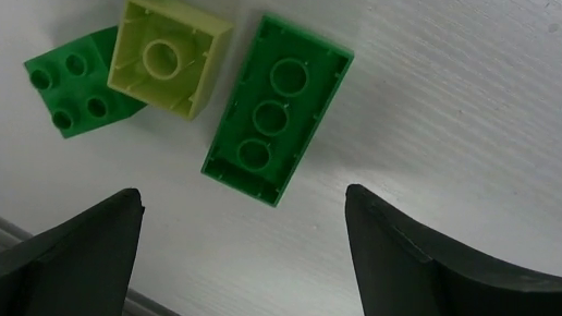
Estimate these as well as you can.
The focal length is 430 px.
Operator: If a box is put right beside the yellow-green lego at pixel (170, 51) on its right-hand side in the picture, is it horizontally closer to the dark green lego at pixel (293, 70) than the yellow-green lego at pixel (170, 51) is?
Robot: yes
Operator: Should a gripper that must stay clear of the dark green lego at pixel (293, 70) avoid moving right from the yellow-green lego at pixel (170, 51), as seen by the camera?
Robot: yes
